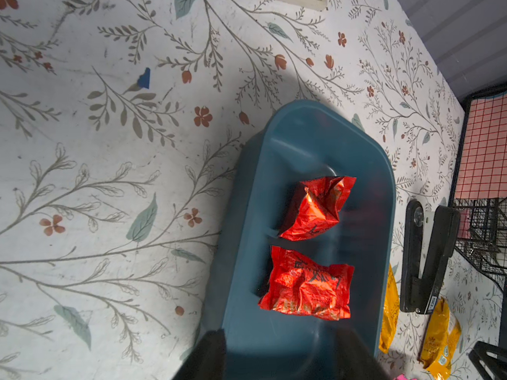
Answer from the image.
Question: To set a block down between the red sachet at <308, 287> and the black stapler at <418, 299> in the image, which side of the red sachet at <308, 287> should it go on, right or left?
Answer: Right

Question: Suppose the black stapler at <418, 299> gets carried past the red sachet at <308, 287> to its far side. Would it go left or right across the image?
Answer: Left

